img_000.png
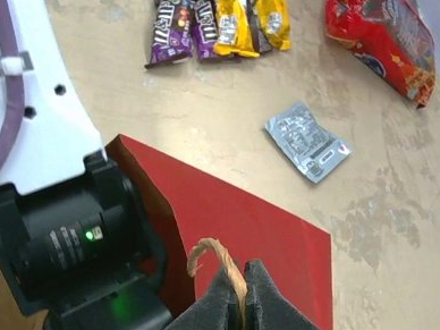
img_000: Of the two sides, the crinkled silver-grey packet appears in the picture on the right.
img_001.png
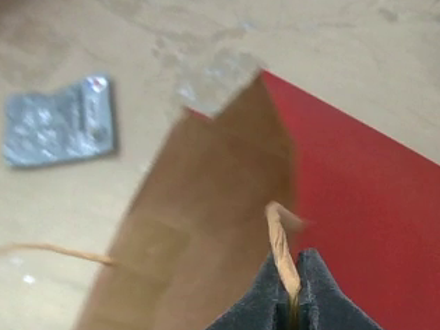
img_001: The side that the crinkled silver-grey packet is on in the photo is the left.
